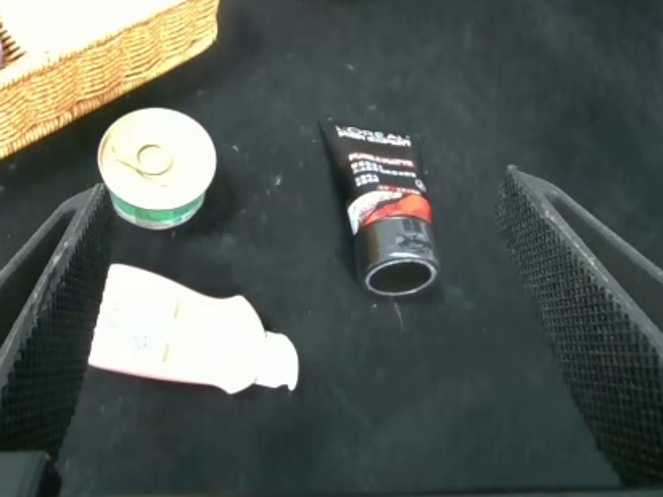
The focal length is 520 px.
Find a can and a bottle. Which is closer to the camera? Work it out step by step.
Can: at (156, 151), depth ≈ 29.6 cm
Bottle: at (174, 335), depth ≈ 26.2 cm
Comparison: 26.2 < 29.6
Answer: bottle
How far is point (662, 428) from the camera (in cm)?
7.6
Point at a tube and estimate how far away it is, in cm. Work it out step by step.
Pixel: (375, 156)
Opposite edges: (347, 213), (425, 194)
Apparent size = √((425 − 347)² + (213 − 194)²) = 80 px
Physical size ≈ 4.9 cm
Depth = focal length × physical size / apparent size = 520 × 4.9 / 80 = 31.9 cm
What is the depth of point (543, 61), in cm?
44.8
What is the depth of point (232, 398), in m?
0.28
